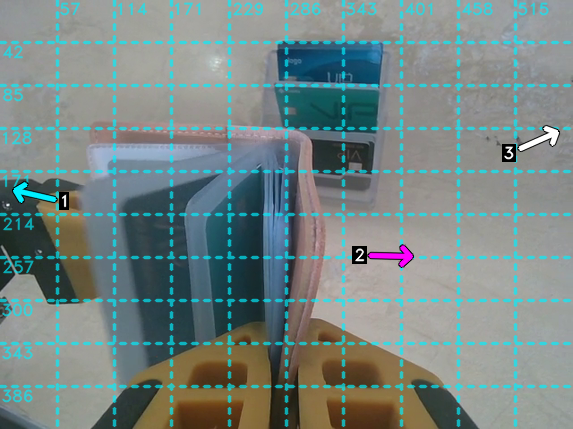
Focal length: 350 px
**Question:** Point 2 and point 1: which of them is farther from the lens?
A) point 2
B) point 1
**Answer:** A

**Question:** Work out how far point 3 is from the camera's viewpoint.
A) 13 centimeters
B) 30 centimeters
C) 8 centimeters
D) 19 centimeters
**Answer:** B

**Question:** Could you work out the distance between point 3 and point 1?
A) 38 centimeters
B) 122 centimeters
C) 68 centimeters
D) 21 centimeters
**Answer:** A

